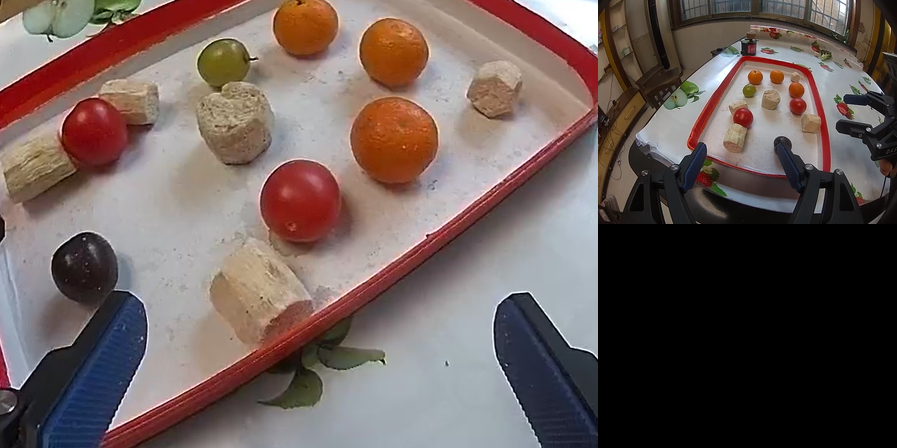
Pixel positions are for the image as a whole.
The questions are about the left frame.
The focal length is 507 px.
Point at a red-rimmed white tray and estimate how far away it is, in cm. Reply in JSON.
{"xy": [435, 245], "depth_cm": 17.0}
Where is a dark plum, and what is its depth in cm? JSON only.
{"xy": [82, 267], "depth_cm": 17.6}
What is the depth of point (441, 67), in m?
0.27
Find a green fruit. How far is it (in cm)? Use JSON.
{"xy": [225, 63], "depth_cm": 25.5}
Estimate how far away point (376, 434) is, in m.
0.15
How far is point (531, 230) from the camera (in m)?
0.20
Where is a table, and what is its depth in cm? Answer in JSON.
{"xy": [591, 185], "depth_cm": 21.0}
